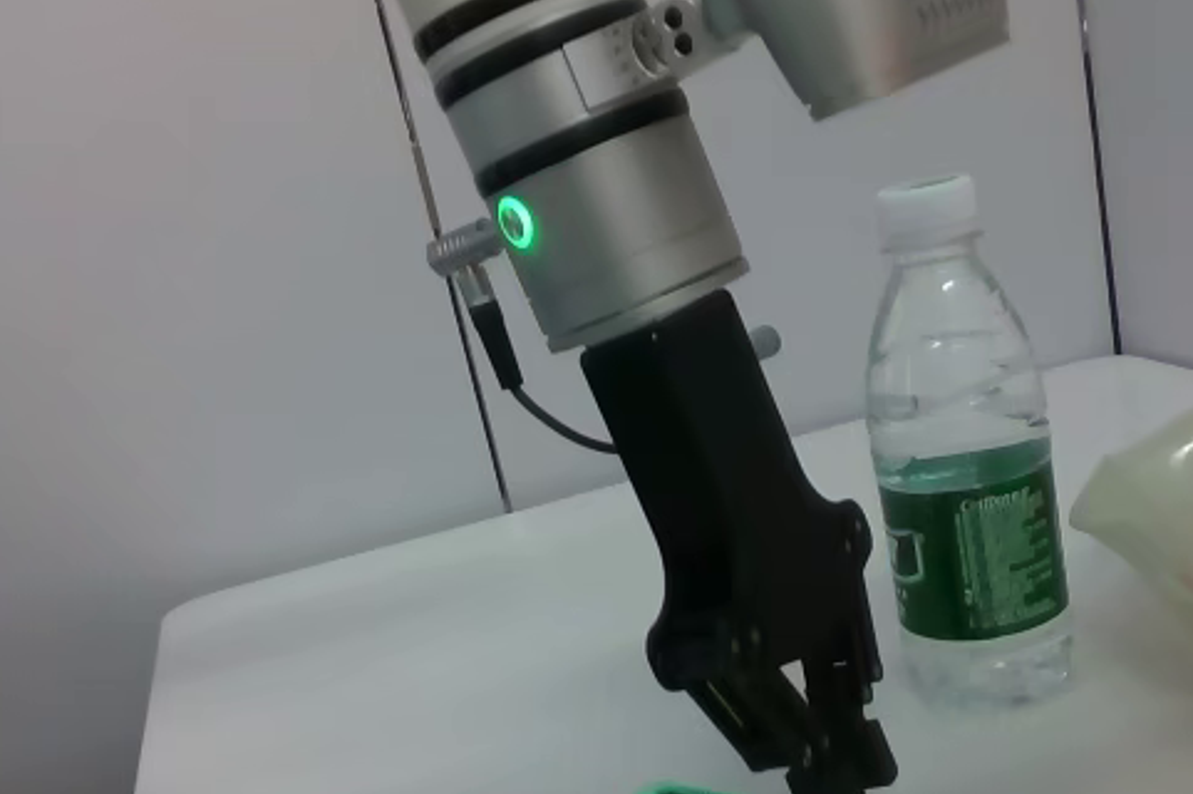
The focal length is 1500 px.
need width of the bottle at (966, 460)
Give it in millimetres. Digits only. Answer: 58
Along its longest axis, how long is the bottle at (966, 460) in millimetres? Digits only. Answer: 176
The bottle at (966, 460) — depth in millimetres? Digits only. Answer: 488
